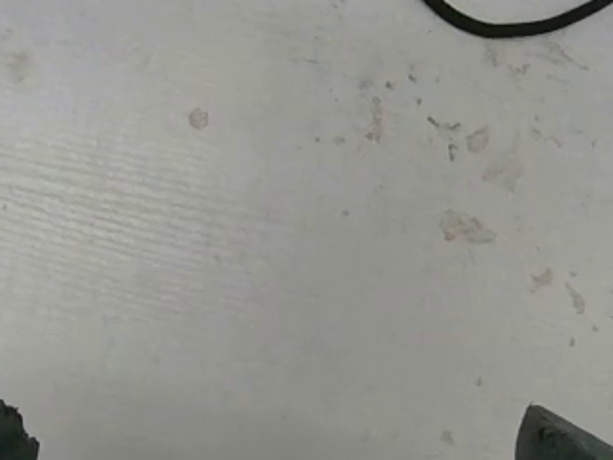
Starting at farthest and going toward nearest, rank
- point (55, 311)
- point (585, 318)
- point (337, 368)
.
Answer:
point (585, 318)
point (337, 368)
point (55, 311)

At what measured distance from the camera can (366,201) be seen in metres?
0.29

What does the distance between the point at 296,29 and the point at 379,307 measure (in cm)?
9.9

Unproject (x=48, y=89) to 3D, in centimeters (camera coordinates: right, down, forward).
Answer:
(-8.2, -4.4, 26.5)

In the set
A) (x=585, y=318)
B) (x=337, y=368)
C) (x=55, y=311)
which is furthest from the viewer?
(x=585, y=318)

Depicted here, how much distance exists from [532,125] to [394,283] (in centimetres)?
7.9

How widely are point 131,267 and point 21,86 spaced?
0.218 feet

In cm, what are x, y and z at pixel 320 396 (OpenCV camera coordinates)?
(0.5, 5.7, 27.6)

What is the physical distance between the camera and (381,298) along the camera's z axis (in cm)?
28.5

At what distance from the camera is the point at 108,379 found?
0.851 ft

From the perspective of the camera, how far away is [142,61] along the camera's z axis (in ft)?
0.90

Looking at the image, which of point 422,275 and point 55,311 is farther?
point 422,275

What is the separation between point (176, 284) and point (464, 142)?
115mm

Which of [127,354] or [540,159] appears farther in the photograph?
[540,159]

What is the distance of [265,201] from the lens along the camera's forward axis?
0.28 m

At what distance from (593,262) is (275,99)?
0.13m

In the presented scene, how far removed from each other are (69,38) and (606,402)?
0.23m

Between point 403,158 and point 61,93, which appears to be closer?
point 61,93

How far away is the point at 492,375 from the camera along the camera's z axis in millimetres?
293

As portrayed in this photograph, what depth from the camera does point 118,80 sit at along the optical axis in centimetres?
27.1

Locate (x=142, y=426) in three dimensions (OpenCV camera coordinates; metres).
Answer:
(-0.053, 0.064, 0.260)

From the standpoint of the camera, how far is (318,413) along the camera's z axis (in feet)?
0.90

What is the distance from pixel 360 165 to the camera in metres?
0.29
